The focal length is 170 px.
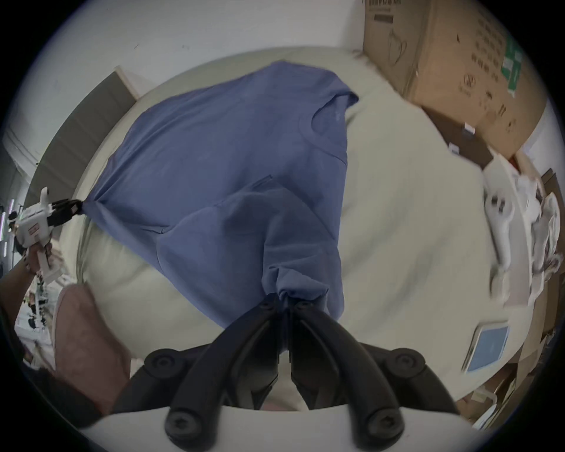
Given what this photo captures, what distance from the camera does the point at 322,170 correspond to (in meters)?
0.179

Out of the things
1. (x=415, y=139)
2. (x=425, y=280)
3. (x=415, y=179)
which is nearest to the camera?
(x=425, y=280)

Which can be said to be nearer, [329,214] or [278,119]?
[329,214]

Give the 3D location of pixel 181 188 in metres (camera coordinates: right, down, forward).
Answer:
(-0.143, -0.054, 0.206)

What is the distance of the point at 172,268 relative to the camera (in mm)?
155

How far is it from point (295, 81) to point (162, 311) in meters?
0.445

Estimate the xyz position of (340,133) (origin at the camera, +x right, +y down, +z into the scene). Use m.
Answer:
(0.079, -0.128, 0.199)

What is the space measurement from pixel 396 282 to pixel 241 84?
0.452 meters

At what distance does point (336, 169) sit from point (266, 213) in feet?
0.311

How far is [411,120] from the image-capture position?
8.21 inches

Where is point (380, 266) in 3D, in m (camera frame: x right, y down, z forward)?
(0.095, 0.039, 0.142)

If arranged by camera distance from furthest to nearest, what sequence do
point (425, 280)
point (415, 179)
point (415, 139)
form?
point (415, 139)
point (415, 179)
point (425, 280)

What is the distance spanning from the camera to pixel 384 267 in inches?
5.54

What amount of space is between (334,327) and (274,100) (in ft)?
1.069

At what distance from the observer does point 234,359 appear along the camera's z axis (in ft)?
0.158

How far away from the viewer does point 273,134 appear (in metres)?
0.213

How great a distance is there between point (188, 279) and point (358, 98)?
39.3cm

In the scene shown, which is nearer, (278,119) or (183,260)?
(183,260)

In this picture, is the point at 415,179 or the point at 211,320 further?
the point at 415,179

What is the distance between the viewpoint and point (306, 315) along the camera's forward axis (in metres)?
0.079

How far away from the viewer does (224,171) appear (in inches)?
7.94

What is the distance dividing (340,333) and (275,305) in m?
0.041

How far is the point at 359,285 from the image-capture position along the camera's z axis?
139 mm
